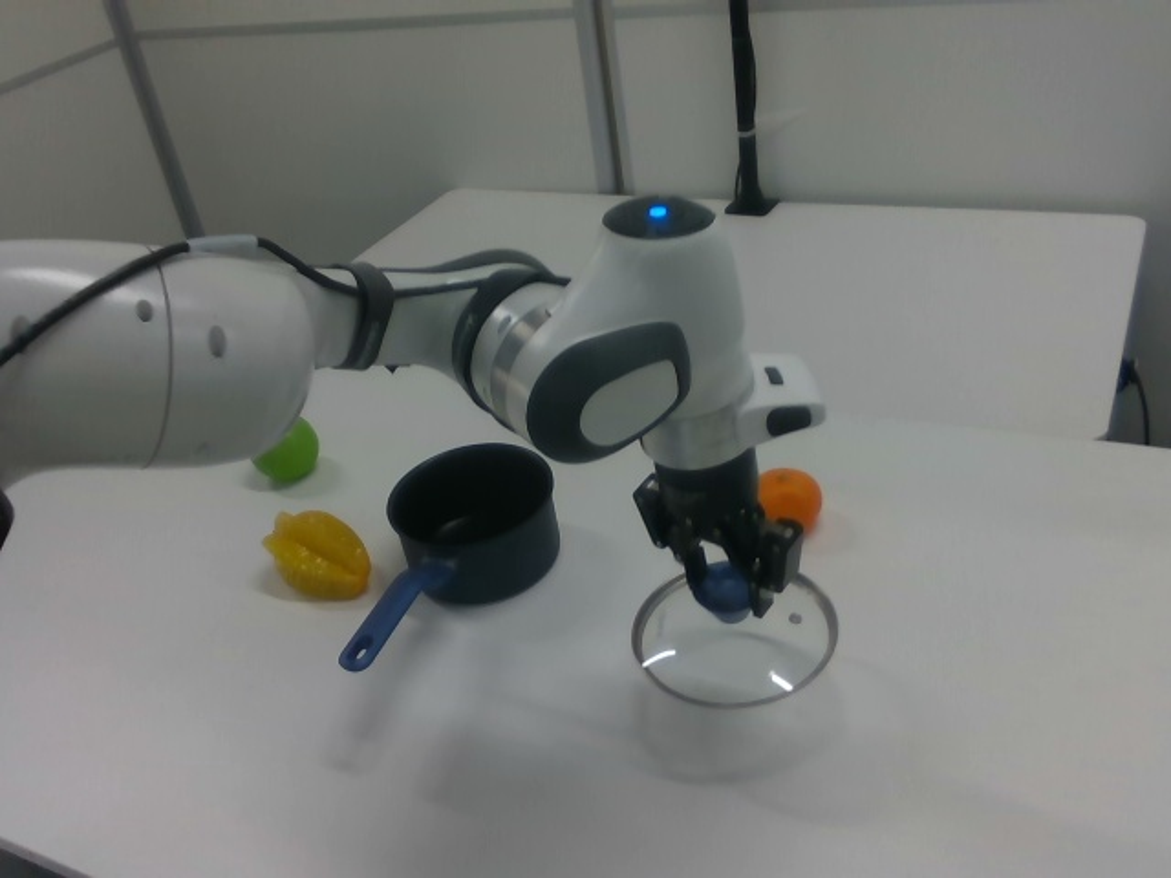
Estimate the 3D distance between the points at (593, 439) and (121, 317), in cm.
28.1
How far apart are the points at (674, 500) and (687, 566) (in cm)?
11.3
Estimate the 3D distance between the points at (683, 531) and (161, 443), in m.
0.436
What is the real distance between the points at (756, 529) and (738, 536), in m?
0.018
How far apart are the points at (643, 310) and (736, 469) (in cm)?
16.6
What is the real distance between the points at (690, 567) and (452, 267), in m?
0.322
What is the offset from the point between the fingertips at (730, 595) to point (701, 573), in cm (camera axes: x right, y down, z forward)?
-2.3, -1.7, 1.1
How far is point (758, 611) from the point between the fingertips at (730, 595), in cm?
3.7
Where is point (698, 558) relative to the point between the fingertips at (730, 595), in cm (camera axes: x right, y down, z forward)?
-2.7, -3.0, 0.0
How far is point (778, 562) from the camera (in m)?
0.815
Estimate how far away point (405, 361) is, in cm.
72.7
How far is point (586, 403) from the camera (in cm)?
65.5
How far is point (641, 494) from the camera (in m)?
0.873
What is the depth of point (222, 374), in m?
0.519
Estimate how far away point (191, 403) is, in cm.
51.4
